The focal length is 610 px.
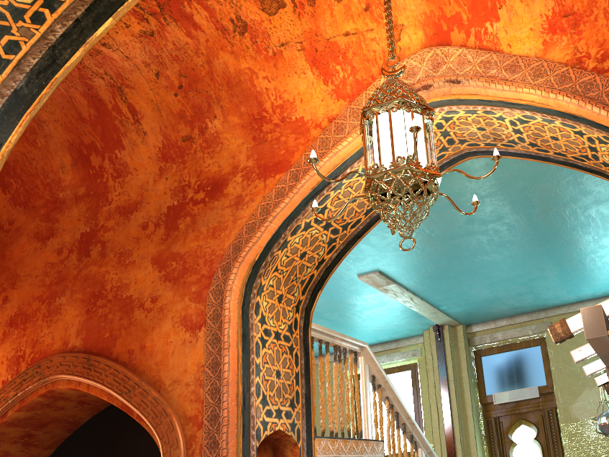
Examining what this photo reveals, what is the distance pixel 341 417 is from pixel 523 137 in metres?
3.46

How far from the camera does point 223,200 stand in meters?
5.79

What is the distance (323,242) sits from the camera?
5.94 meters

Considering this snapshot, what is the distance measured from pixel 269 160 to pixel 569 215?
3989 mm

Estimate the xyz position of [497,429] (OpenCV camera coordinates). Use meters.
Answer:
(3.75, 3.92, 11.26)

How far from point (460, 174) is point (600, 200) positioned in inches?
80.8

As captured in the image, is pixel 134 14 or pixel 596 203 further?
pixel 596 203

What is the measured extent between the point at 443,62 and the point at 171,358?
3.28 m

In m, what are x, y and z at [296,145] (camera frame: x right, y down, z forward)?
(-0.06, -0.72, 5.57)

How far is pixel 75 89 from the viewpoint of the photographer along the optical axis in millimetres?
6286

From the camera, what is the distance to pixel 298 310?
19.9 feet

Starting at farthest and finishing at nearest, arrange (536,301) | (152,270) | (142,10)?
(536,301), (152,270), (142,10)

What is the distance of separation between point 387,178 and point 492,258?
544 centimetres

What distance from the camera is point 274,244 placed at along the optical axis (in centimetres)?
553

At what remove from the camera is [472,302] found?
10593 millimetres

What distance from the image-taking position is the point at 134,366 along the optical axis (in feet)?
18.6

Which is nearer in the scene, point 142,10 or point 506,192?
point 142,10

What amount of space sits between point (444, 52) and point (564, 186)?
270cm

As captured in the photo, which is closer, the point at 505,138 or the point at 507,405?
the point at 505,138

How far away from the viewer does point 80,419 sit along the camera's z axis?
267 inches

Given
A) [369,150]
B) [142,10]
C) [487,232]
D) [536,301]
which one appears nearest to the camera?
[369,150]

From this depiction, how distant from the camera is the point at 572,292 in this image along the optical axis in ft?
34.0

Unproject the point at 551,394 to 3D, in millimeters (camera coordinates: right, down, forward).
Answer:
(4707, 3177, 10924)
